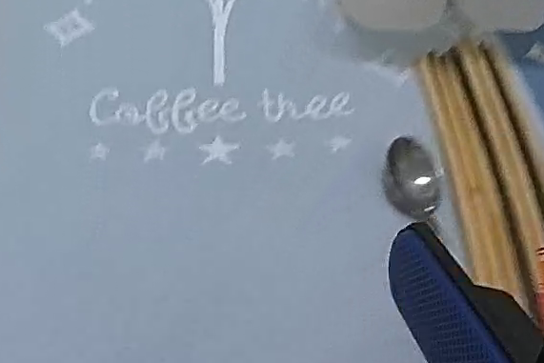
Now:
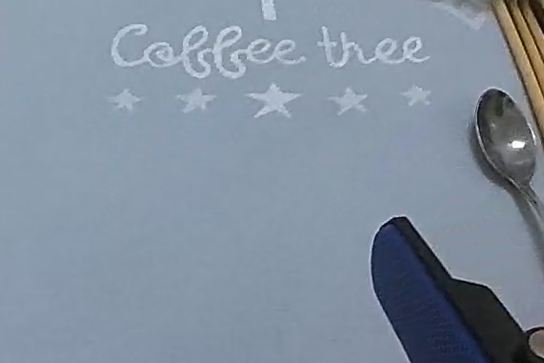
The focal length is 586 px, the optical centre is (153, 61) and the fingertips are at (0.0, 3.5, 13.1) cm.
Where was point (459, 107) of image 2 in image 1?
[374, 152]
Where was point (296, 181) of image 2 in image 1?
[233, 214]
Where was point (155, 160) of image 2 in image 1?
[120, 198]
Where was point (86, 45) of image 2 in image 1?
[66, 106]
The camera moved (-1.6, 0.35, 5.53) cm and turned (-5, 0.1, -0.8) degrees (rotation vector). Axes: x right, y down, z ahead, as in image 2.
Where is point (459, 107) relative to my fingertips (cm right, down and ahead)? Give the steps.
Match in image 1: (374, 152)
Lens distortion: too large to triangulate
Estimated depth ≈ 20.5 cm
Right of the camera ≈ 11.9 cm
Down from the camera ≈ 1.8 cm
From the fingertips = (right, down, depth) − fingertips = (11.9, 1.8, 20.5) − (0.0, 3.5, 13.1) = (11.9, -1.7, 7.4) cm
Between the fingers? no
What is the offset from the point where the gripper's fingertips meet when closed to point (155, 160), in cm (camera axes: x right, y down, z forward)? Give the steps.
Match in image 1: (120, 198)
Lens distortion: small
Corrected for the turn = (120, 198) rotated by (5, -0.1, 0.8) degrees = (118, 145)
Parallax in x = 118 − 155 = -37 px
Pixels from centre = 118 − 153 = -35 px
Depth = (focal length × move right − pixels from centre × move ahead) ÷ parallax = (586 × (-1.6) − (-35) × 5.53) ÷ (-37) = (-937.6 − (-193.55)) ÷ (-37) = -744.05 ÷ (-37) = 20.1 cm
Right of the camera = (x − centre x) × depth ÷ focal length = (155 − 153) × 20.1 ÷ 586 = 0.1 cm
Down from the camera = (y − centre y) × depth ÷ focal length = (160 − 61) × 20.1 ÷ 586 = 3.4 cm
From the fingertips = (right, down, depth) − fingertips = (0.1, 3.4, 20.1) − (0.0, 3.5, 13.1) = (0.1, -0.1, 7.0) cm
Between the fingers? no
